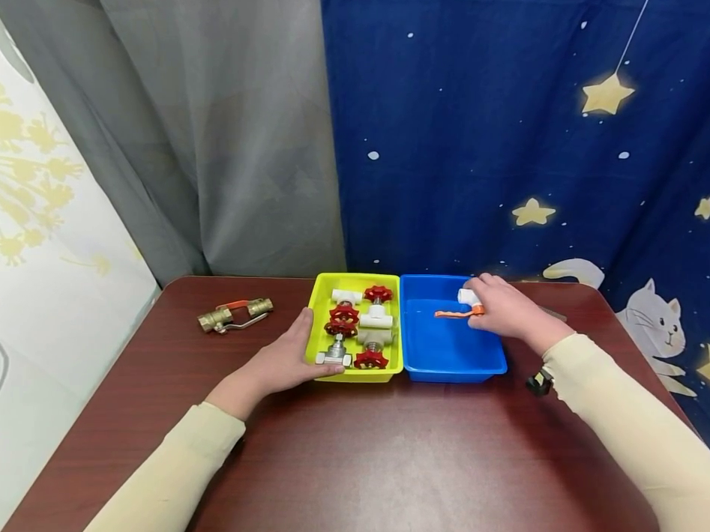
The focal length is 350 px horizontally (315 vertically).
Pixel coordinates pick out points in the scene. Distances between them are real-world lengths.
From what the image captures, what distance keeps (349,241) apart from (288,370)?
1.062 ft

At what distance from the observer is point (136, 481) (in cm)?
41.8

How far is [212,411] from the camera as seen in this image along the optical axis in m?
0.472

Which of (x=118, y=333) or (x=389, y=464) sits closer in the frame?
(x=389, y=464)

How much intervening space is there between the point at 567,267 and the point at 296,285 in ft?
2.034

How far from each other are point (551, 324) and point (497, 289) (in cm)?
10.2

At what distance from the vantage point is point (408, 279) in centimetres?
74.4

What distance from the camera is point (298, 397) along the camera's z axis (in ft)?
2.006

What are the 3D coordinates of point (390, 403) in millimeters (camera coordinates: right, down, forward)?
(61, 258, 598)

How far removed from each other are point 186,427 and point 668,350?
2.531ft

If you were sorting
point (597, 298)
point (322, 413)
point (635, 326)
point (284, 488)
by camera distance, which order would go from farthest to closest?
point (597, 298), point (635, 326), point (322, 413), point (284, 488)

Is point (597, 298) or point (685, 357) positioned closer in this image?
point (685, 357)

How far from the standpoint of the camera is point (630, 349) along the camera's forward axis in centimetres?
65.3

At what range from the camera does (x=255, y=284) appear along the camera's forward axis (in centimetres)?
81.6

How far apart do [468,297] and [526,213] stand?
0.232m

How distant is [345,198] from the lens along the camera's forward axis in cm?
67.2

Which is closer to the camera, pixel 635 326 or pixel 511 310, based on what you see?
pixel 511 310

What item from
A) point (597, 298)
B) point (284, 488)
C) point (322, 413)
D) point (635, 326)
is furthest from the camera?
point (597, 298)

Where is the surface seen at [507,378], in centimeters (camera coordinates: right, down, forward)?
(27.6, 22.5, 61.6)

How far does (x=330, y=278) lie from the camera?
2.411 ft

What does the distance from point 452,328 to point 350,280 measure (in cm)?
23.5

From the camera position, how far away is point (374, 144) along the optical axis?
591mm

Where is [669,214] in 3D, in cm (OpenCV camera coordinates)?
(57.1, -10.5, 58.9)
